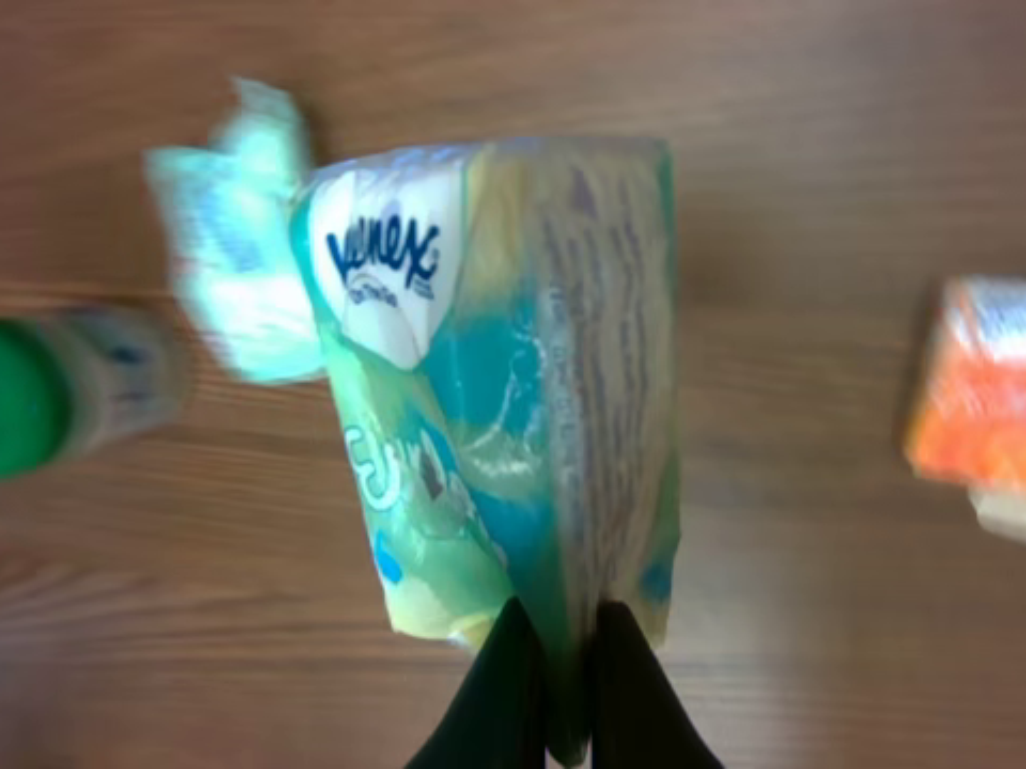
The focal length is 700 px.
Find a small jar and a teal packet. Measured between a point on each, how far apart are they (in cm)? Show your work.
Small jar: pixel (35, 387), depth: about 28.2 cm
Teal packet: pixel (225, 189), depth: about 29.8 cm
Difference in the image plane: about 11.1 cm
Depth difference = 29.8 - 28.2 = 1.6 cm
Total distance = sqrt(difference in the image plane^2 + depth difference^2) = sqrt(11.1^2 + 1.6^2) = 11.2 cm
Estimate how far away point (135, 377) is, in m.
0.322
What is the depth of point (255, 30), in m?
0.312
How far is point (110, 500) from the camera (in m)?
0.387
